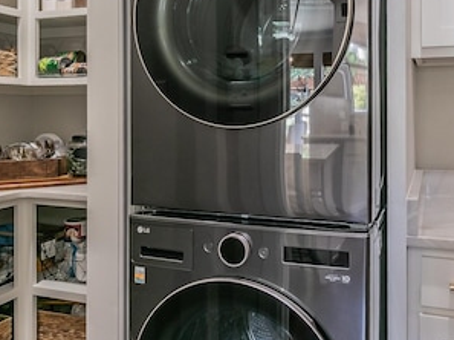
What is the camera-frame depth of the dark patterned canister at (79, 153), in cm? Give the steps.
Edge pixels: (77, 134), (77, 177)
Real span across the view ≈ 19.9 cm
Apparent span = 177 − 134 = 43 px
Focal length ≈ 480 px
Distance = focal length × real span ÷ apparent span = 480 × 19.9 ÷ 43 = 222.1 cm
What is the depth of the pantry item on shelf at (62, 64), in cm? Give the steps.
Edge pixels: (37, 64), (86, 62)
Real span across the view ≈ 22.9 cm
Apparent span = √((86 − 37)² + (64 − 62)²) = 49 px
Distance = focal length × real span ÷ apparent span = 480 × 22.9 ÷ 49 = 224.3 cm
